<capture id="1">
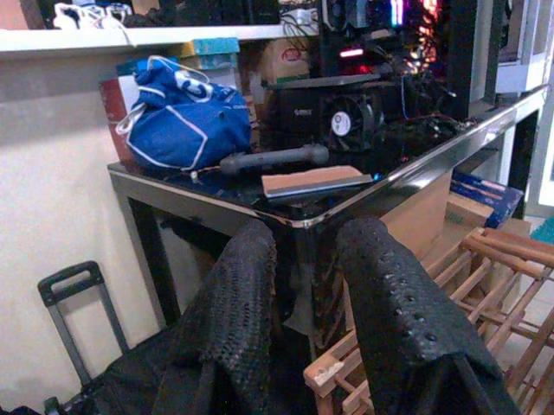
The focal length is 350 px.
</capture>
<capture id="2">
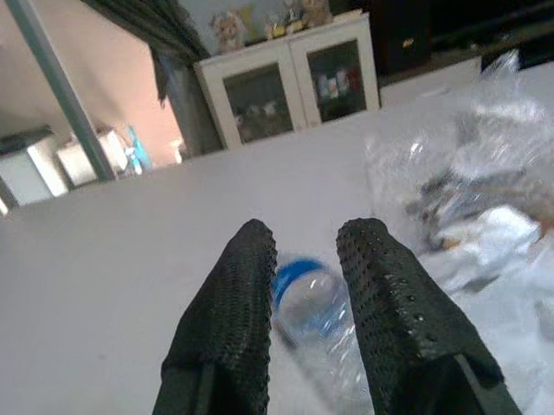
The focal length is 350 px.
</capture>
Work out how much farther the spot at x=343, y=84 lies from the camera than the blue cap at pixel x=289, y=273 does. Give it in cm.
106.5
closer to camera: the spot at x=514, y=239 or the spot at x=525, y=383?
spot at x=525, y=383
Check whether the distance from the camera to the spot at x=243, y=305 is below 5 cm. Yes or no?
no
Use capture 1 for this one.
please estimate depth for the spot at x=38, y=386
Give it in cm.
88.9
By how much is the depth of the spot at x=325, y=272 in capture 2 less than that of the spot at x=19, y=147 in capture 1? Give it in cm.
53.6
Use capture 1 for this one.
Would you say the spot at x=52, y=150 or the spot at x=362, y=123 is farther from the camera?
spot at x=52, y=150
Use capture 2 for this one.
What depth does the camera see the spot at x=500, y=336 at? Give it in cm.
19.8
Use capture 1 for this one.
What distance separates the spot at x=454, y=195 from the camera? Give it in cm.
94.8
